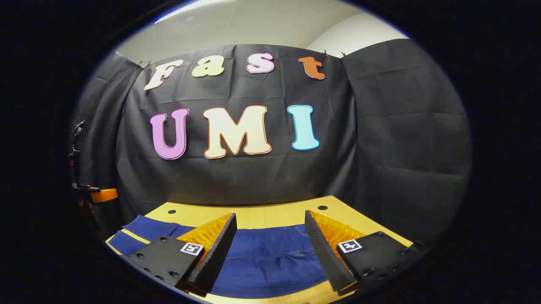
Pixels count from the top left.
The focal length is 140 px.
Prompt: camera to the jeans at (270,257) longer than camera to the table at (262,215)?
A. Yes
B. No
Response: B

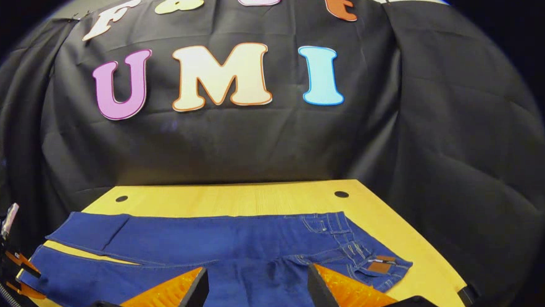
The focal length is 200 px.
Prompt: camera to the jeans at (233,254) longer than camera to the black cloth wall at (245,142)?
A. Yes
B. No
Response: B

